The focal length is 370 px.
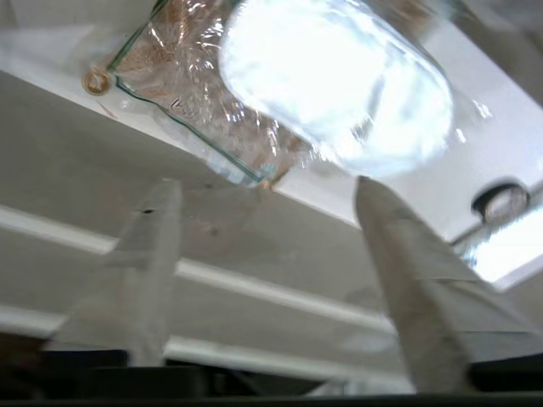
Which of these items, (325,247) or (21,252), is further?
(325,247)

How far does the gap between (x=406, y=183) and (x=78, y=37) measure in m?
0.415

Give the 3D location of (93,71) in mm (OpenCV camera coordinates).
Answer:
(-145, -107, 285)

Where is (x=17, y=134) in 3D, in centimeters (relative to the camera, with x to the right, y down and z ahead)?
(-19.1, -5.2, 25.8)

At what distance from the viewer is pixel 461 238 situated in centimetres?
58.4

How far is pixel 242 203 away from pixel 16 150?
220mm

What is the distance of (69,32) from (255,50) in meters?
0.163

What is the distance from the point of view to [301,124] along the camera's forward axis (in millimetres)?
293

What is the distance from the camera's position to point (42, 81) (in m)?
0.308

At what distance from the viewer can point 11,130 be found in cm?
25.7

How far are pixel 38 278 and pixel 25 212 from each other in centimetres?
4.8

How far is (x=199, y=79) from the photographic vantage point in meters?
0.294

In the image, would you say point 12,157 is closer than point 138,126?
Yes

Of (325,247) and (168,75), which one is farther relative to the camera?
(325,247)

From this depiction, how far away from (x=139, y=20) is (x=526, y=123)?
1.516 ft

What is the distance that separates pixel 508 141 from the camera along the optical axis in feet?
1.615

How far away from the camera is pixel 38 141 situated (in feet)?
0.876

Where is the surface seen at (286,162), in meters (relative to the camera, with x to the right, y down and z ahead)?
(0.014, -0.042, 0.388)

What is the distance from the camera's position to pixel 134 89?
11.42 inches

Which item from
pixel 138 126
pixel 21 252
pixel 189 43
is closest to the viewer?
pixel 21 252

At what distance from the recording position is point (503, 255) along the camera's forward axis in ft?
1.888

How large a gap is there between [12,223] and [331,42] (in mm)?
244

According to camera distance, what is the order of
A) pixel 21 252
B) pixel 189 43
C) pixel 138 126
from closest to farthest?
pixel 21 252, pixel 189 43, pixel 138 126
